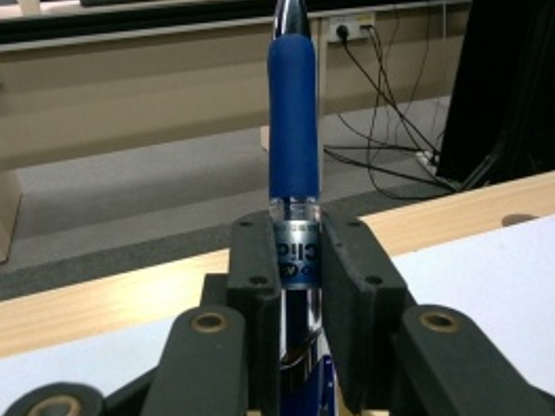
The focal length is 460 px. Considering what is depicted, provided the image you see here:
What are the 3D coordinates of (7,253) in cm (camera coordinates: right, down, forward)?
(-98.6, 16.5, 161.2)

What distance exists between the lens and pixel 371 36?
159.7 cm

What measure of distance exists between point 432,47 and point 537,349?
1.602 m

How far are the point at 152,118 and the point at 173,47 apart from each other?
24.2 cm

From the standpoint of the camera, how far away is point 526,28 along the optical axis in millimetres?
1266

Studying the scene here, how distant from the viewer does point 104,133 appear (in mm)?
1483

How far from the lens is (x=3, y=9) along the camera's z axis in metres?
1.423

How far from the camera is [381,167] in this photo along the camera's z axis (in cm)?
202.9

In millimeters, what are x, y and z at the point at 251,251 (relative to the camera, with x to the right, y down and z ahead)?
(-5, 8, 81)

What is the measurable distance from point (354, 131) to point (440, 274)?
198.5cm

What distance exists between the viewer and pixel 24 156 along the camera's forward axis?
1.426 metres

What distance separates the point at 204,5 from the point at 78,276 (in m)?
0.946

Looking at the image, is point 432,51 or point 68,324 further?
point 432,51

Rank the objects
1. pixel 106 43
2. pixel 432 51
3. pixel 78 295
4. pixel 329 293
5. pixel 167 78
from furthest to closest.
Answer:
pixel 432 51 → pixel 167 78 → pixel 106 43 → pixel 78 295 → pixel 329 293

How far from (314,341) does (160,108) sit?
1516mm

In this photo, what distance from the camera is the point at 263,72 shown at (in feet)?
5.154

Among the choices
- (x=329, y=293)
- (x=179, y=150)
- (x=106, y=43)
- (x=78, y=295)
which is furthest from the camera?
(x=179, y=150)

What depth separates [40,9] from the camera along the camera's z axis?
1.426 m

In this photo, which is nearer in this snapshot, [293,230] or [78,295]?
[293,230]

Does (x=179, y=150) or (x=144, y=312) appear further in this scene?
(x=179, y=150)

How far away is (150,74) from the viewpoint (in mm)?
1443

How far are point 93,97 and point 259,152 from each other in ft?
3.370

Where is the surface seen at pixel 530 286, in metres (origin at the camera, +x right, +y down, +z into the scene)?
(0.204, 0.064, 0.374)
